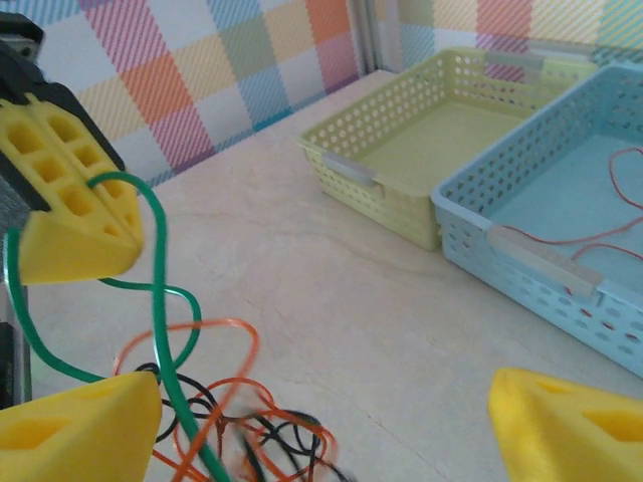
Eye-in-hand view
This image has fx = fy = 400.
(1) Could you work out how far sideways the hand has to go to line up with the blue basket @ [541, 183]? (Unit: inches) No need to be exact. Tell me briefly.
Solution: 10 inches right or so.
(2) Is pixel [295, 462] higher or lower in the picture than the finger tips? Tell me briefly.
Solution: In the picture, pixel [295, 462] appears lower than the finger tips.
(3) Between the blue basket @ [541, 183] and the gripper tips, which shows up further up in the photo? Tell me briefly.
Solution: The blue basket @ [541, 183] is further up in the photo.
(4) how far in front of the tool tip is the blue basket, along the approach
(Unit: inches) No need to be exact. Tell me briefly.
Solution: Close to 14 inches.
